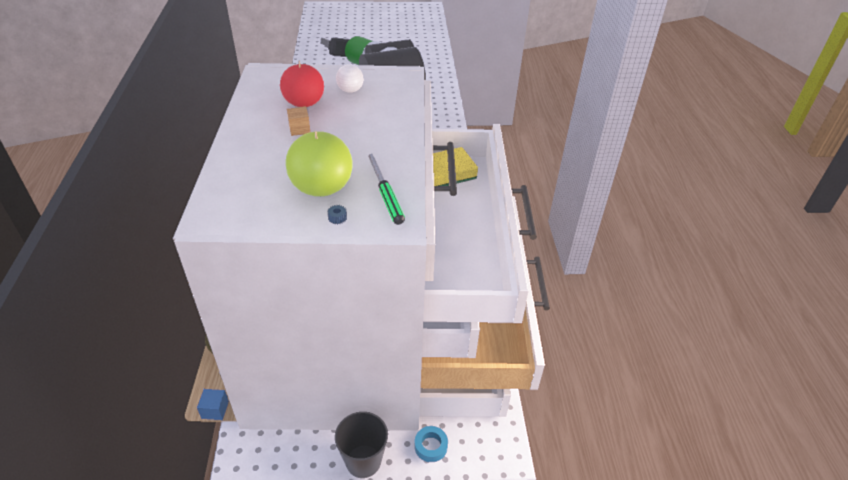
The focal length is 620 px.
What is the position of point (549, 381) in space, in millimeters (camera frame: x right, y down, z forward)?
(441, 497, 2168)

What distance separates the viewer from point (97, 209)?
121.9cm

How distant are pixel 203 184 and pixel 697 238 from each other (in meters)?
2.437

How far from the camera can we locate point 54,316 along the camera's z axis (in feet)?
3.457

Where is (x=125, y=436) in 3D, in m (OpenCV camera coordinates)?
(-0.642, 0.422, 1.326)

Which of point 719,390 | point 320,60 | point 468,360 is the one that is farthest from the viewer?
point 719,390

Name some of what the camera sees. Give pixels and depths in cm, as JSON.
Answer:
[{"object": "ball", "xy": [349, 78], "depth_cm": 95.3}, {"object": "cube", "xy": [298, 121], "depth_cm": 87.9}]

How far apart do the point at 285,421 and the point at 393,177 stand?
0.460m

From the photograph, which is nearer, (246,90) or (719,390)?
(246,90)

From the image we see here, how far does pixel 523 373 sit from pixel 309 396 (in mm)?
333

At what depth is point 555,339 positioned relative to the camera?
230.2 cm

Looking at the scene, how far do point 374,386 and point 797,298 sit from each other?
87.00 inches

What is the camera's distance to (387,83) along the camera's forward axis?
39.69 inches

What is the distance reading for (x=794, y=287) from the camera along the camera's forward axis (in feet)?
8.296

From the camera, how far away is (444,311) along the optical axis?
85.0 cm

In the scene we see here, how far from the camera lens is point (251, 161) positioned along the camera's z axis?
0.845m

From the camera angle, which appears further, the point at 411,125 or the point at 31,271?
the point at 31,271

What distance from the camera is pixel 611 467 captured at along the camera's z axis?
76.50 inches
